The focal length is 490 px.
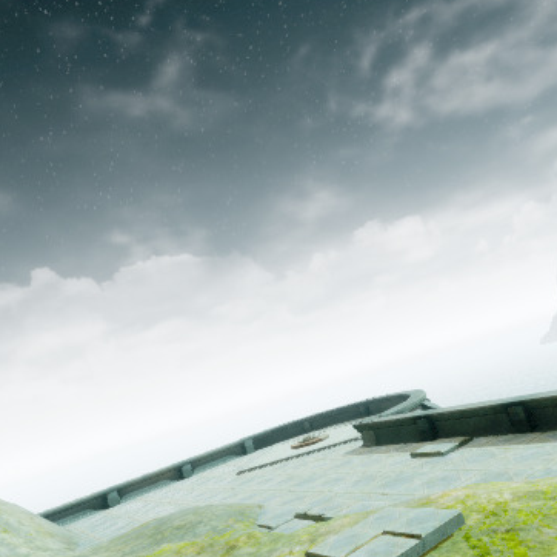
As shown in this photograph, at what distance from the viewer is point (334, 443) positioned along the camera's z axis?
70.5 ft

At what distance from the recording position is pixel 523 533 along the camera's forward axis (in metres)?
5.82

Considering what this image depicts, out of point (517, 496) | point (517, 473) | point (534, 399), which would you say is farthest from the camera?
point (534, 399)

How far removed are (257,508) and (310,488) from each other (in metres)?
1.96

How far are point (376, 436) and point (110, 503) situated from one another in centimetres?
1422

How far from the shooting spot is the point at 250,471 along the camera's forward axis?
2223 cm

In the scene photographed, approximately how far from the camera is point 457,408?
15.0 m

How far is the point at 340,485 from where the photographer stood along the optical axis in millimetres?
14141

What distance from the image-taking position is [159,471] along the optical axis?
26.6 metres

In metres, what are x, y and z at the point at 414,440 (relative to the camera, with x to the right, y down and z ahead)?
(4.75, 5.50, 16.68)

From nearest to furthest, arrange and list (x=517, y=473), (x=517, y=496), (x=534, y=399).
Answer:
1. (x=517, y=496)
2. (x=517, y=473)
3. (x=534, y=399)

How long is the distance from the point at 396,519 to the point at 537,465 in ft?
15.4

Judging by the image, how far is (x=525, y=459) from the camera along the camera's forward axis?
10.7 m

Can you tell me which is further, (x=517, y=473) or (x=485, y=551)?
(x=517, y=473)

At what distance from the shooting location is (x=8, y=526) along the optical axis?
17.7 meters

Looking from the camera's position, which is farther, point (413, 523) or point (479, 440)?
point (479, 440)

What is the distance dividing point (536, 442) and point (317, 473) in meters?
7.61

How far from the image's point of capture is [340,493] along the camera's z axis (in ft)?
43.6

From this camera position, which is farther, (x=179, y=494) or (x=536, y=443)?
(x=179, y=494)

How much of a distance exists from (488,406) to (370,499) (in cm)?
462

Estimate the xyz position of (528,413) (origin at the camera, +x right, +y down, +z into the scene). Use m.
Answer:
(6.82, 3.63, 12.86)

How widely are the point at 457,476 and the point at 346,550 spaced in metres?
5.67

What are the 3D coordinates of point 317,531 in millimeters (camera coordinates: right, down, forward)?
(755, 4344, 8737)
